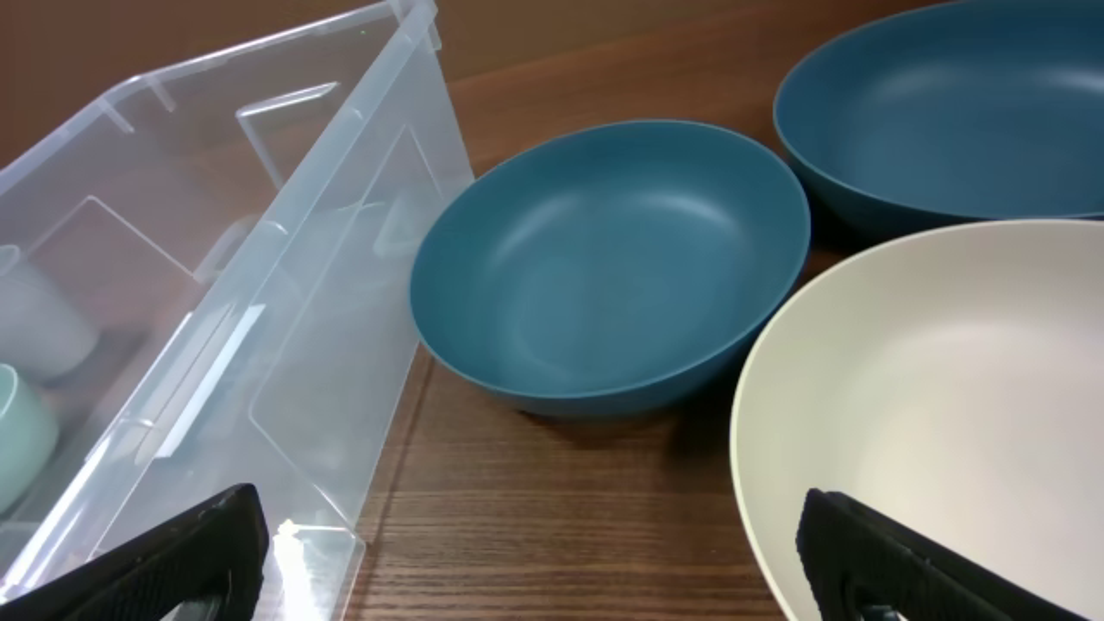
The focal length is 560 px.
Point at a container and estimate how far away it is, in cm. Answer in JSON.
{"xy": [219, 209], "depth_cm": 48.2}
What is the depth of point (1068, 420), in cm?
20.6
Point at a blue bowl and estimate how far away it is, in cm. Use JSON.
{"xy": [608, 266], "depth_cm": 33.3}
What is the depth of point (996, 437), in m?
0.208
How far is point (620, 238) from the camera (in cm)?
34.6
